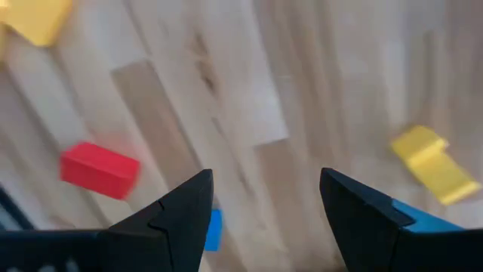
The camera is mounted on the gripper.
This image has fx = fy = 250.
Q1. Does the blue block at column 213, row 234 lie closer than 4 inches to the tips of the claw?
A1. no

Q2. Does the yellow block at column 35, row 16 lie closer than 5 inches to the tips of the claw?
A2. no

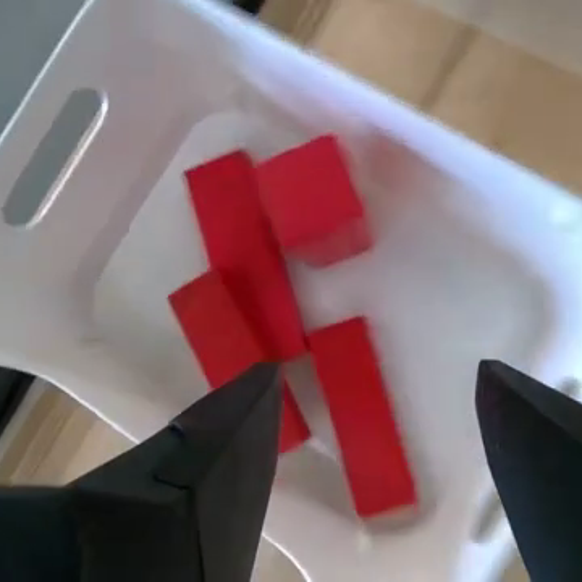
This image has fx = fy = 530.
Q3. Does the red bar block at column 244, row 256 lie closer than 2 inches to the tips of the claw?
A3. no

